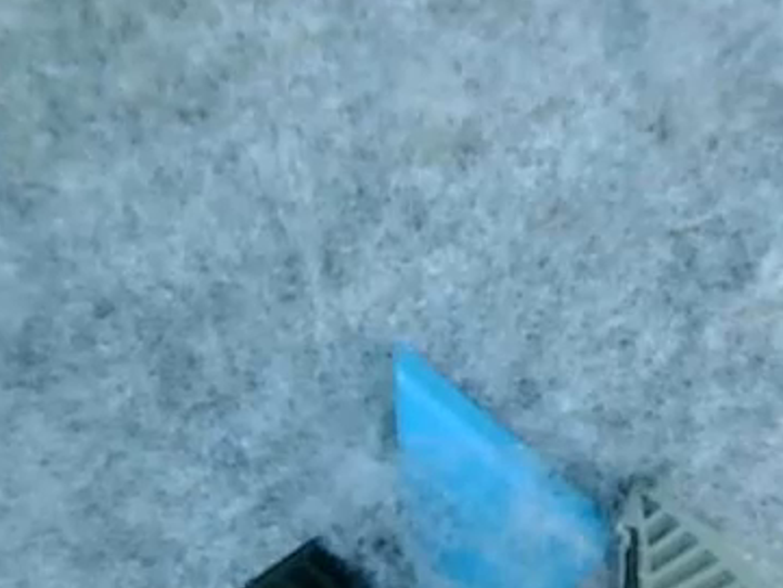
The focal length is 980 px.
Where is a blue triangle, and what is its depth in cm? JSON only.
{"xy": [502, 537], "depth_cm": 11.8}
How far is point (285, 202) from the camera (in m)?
0.106
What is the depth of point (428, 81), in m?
0.100
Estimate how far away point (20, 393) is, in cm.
11.5
